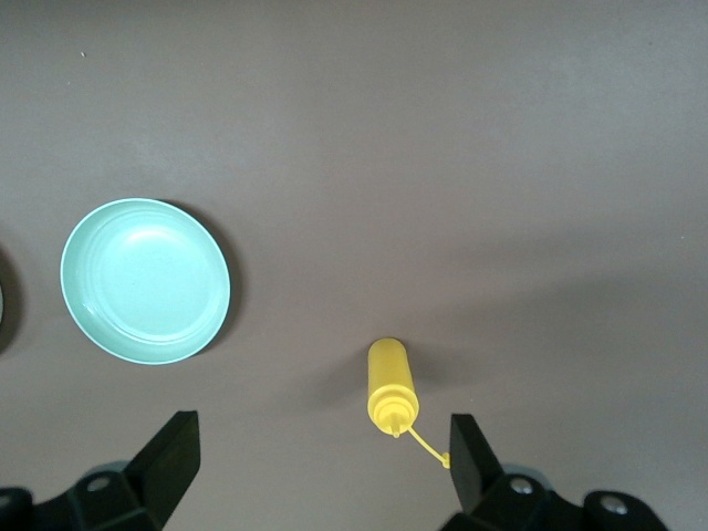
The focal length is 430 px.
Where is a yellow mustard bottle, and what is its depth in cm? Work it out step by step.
Pixel: (392, 385)
Edges: (372, 421), (419, 402)
Size in pixels = √((419 − 372)² + (421 − 402)²) = 51 px
True size ≈ 4.8 cm
Distance = focal length × true size ÷ size in pixels = 430 × 4.8 ÷ 51 = 40.5 cm
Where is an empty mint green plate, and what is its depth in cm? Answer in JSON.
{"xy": [145, 279], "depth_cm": 51.4}
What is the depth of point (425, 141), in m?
0.480
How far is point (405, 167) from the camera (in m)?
0.487
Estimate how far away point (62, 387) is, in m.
0.551
